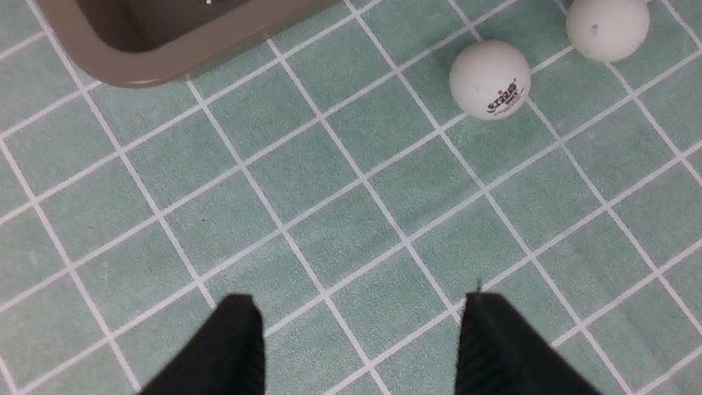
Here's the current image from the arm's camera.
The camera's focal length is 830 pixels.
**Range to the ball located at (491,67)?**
400 mm

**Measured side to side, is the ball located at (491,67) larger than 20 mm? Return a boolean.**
true

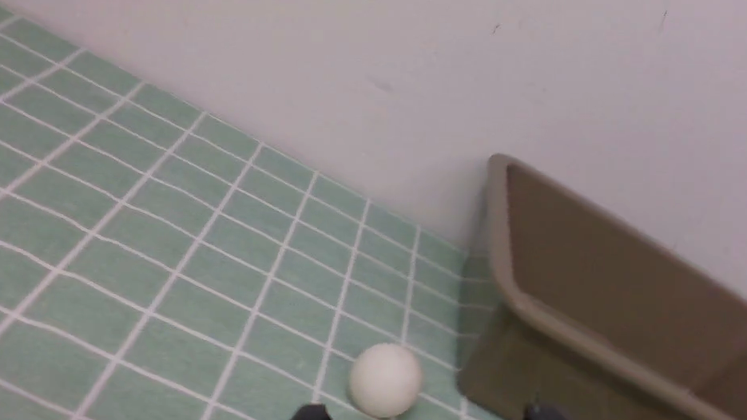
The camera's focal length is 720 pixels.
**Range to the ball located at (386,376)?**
383 mm

